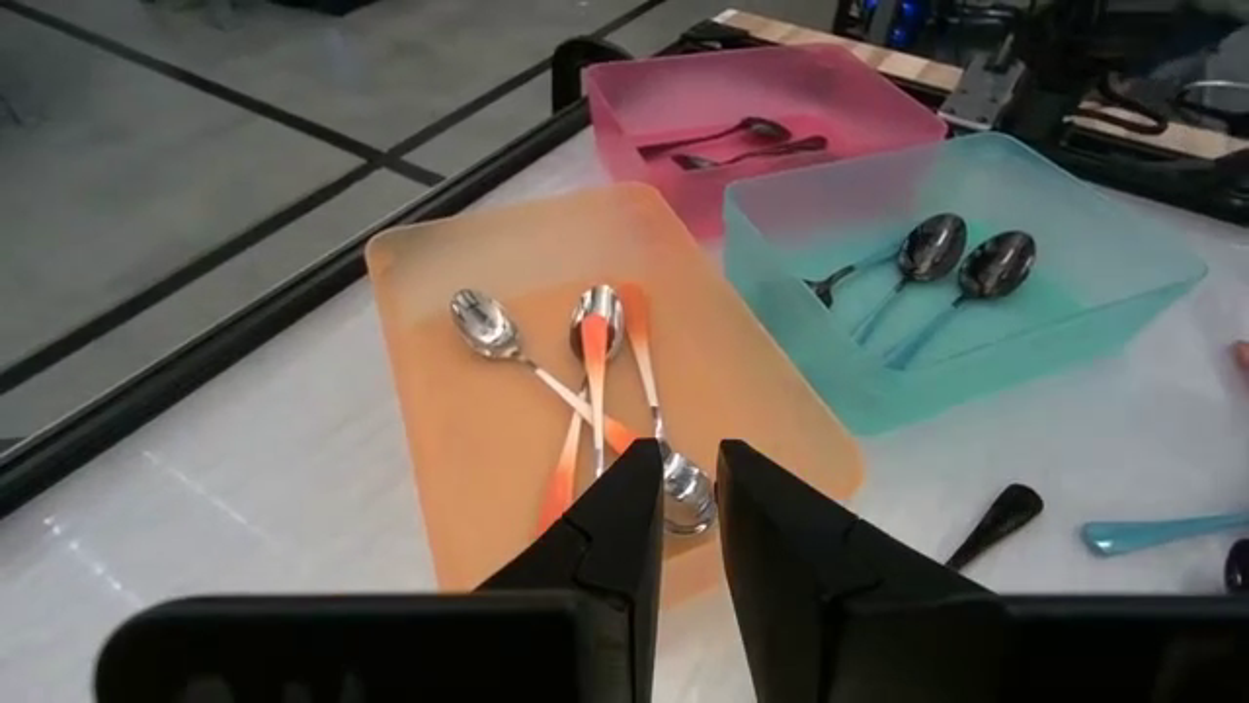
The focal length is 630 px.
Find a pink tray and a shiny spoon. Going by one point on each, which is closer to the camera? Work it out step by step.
Pink tray: pixel (684, 96), depth ≈ 58.5 cm
Shiny spoon: pixel (929, 252), depth ≈ 45.4 cm
Depths: 45.4 < 58.5
Closer: shiny spoon
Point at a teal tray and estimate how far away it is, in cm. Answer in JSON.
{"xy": [816, 215], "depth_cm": 46.4}
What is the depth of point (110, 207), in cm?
183.3
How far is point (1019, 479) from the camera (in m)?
0.348
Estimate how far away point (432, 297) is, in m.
0.404
